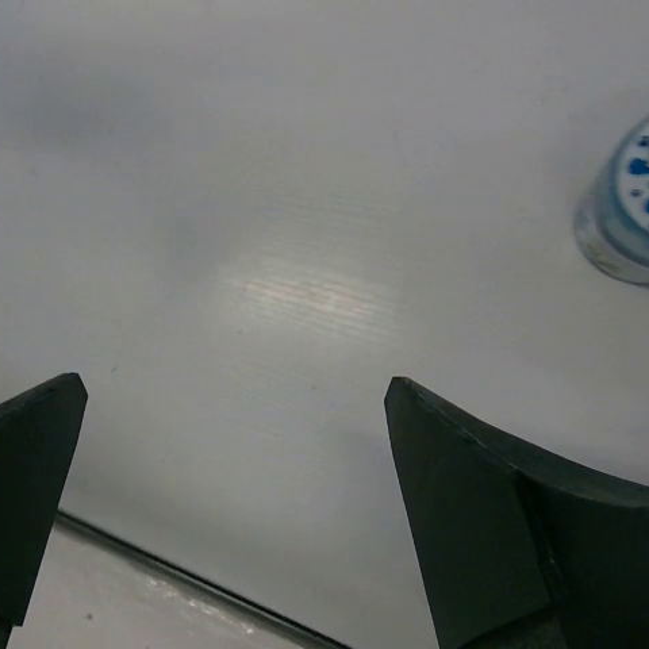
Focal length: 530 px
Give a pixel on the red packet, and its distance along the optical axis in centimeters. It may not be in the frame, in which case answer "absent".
absent
Is there a round blue-patterned disc in view?
yes
